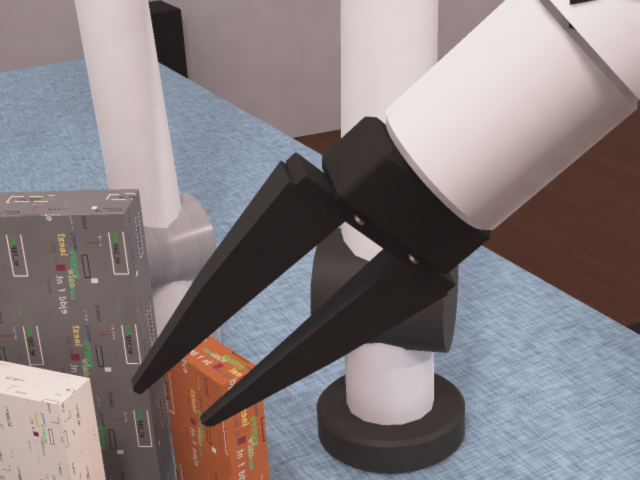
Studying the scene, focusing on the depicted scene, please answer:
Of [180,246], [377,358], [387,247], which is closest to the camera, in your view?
[387,247]

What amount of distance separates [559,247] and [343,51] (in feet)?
8.054

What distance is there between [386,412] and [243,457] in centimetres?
17.5

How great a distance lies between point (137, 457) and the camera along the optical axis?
907mm

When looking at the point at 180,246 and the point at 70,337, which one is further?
the point at 180,246

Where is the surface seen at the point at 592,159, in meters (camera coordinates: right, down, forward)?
(0.980, -0.289, 3.929)

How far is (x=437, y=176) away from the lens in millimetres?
392

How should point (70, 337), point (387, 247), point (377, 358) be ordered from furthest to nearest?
point (377, 358), point (70, 337), point (387, 247)

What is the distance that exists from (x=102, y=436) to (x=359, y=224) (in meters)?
0.546

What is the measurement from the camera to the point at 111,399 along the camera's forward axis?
2.905 feet

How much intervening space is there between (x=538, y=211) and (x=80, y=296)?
2.817 metres

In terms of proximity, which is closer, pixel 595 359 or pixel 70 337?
pixel 70 337

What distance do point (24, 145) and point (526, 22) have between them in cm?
161.9

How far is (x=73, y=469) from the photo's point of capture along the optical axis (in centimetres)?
80.2

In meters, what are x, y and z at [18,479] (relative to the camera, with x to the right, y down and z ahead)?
(-0.228, 0.181, 0.825)

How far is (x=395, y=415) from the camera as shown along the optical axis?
38.64 inches

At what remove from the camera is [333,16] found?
165.62 inches

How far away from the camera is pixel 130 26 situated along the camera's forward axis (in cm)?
104.7

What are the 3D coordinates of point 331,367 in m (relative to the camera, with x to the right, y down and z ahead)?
(0.012, 0.134, 1.151)

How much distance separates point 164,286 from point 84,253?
0.303 metres

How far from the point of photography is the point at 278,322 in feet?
4.098

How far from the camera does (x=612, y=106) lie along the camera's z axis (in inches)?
15.07
